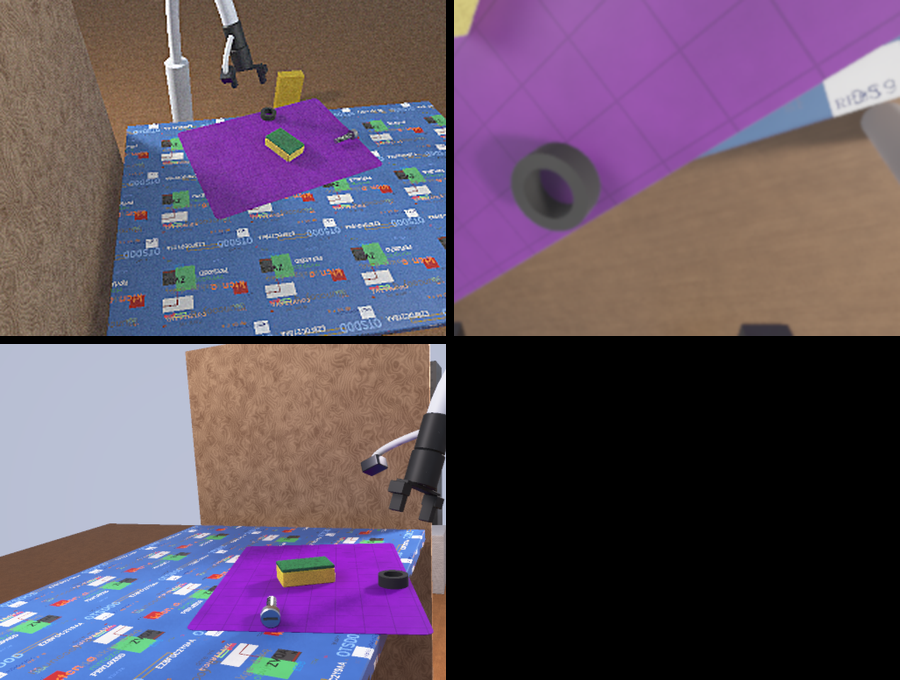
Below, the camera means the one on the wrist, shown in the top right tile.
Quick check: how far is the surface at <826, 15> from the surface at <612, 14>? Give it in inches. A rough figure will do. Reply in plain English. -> Straight line: 4 inches.
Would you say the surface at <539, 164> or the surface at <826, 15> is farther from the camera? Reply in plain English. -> The surface at <539, 164> is farther.
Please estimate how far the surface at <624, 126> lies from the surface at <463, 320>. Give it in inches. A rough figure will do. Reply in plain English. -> 82 inches
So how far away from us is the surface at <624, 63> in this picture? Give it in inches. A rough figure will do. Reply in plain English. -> It's about 7 inches away.
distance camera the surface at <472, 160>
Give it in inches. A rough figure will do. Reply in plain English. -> Looks like 9 inches.
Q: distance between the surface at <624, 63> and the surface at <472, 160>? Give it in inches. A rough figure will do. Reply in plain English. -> Around 5 inches, point to point.
